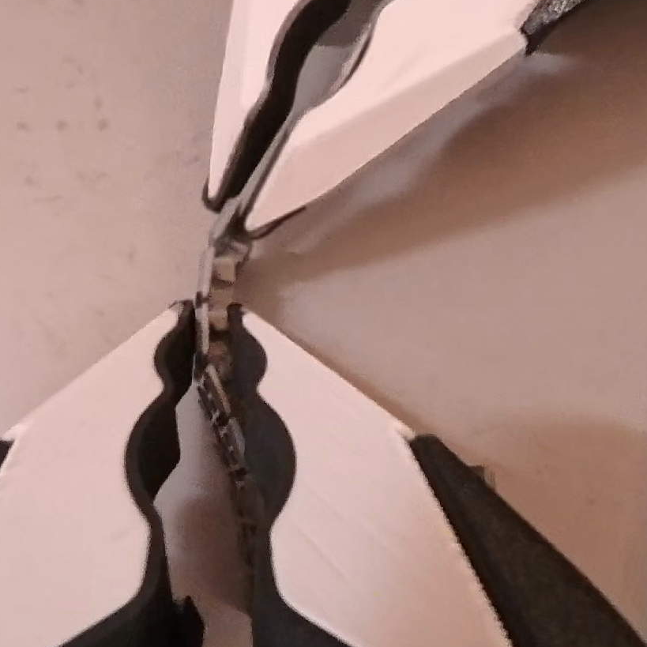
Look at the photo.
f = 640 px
Checking point x=178, y=476 against point x=582, y=95, the one with less depth is point x=178, y=476.
The range from the camera to point x=284, y=156 is 135 mm.
From the lens, point x=494, y=258 is about 197 mm away.
The distance between the camera and point x=524, y=364 comes out to 191 mm.
As for point x=543, y=410 and point x=308, y=490, the farther away is point x=543, y=410.
